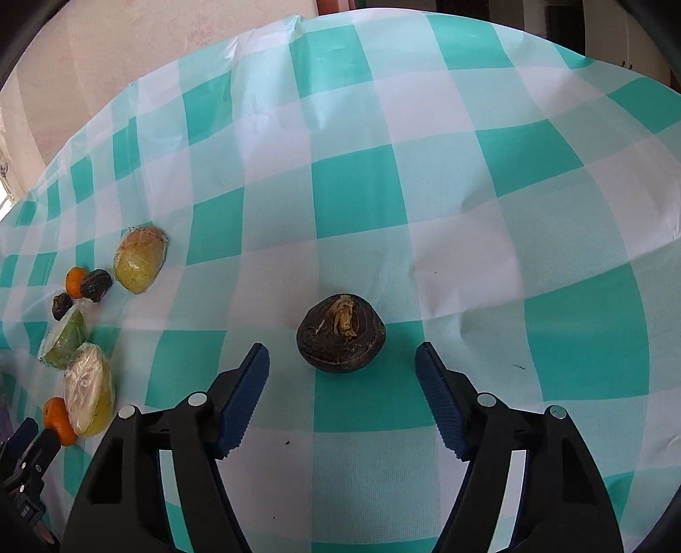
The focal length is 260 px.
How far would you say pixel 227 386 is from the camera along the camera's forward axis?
0.080 metres

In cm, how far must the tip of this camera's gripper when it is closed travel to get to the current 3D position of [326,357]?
1.7

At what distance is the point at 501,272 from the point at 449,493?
10.9 cm

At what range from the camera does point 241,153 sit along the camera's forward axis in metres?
0.182

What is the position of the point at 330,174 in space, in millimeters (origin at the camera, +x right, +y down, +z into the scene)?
(-8, -72, 166)

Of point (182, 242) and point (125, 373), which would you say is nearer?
point (125, 373)

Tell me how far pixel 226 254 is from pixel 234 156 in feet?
0.269

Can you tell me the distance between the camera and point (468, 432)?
6.3 cm

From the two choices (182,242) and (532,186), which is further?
(182,242)

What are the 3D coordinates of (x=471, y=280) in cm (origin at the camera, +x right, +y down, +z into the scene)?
(6.7, -0.1, 12.5)

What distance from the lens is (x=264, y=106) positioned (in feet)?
0.539

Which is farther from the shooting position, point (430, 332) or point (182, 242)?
point (182, 242)

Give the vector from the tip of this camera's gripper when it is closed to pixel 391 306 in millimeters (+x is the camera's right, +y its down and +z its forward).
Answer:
(26, -23, 13)

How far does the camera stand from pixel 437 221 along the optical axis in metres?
0.146

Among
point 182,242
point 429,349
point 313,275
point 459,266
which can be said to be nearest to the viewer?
point 429,349

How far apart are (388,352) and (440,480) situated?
0.233 feet

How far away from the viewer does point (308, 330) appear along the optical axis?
123 mm

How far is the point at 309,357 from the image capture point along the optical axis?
4.66 inches

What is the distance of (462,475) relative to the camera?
8.5 centimetres

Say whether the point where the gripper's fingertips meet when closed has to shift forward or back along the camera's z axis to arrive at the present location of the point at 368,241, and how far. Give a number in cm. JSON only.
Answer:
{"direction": "forward", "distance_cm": 2.7}

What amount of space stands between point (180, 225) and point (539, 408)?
28.7cm

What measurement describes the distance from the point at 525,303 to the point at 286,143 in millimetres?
185

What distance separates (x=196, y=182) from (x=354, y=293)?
0.562 ft

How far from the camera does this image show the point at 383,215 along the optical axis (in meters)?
0.156

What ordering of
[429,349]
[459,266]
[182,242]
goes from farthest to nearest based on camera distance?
[182,242] → [459,266] → [429,349]

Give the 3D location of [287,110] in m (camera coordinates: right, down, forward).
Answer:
(-0.041, -0.130, 0.165)

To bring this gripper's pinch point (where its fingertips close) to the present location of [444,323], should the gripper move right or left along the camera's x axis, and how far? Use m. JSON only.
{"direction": "right", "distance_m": 0.053}
